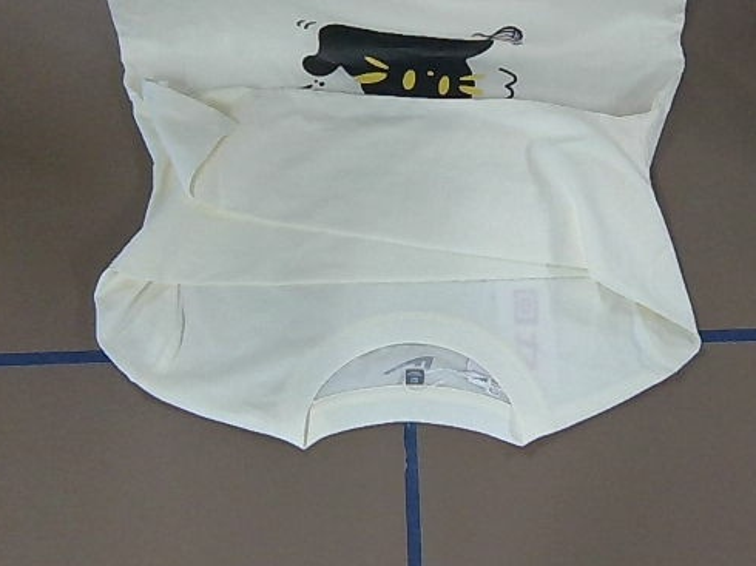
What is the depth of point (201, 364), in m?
0.809
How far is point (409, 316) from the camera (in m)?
0.837
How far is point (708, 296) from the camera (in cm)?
85.6
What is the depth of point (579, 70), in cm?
93.6
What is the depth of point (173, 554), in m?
0.758
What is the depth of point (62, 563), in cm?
75.3
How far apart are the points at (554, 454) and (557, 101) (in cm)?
29.3
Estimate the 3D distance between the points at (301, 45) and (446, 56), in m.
0.127
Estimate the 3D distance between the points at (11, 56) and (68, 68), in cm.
5.1
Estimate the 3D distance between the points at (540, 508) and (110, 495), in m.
0.314
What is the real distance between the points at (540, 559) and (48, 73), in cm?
57.6
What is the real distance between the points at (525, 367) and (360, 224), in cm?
17.7
